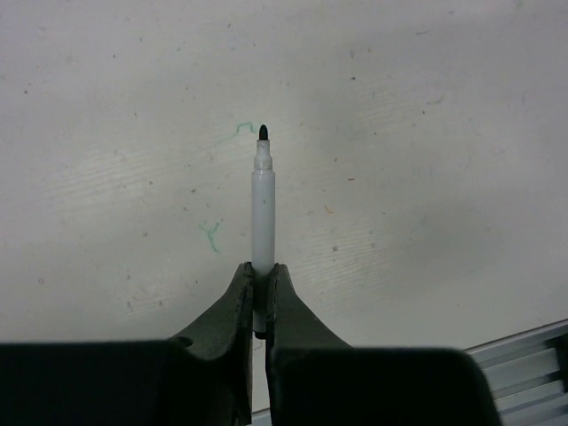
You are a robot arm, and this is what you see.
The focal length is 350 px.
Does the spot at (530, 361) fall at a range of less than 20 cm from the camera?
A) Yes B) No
B

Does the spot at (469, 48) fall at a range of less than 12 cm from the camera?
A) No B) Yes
A

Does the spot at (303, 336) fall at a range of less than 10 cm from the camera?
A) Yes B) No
A

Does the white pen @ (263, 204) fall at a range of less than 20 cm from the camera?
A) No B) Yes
B

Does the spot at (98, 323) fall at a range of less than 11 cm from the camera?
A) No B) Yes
A

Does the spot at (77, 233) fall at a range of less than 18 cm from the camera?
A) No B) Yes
A

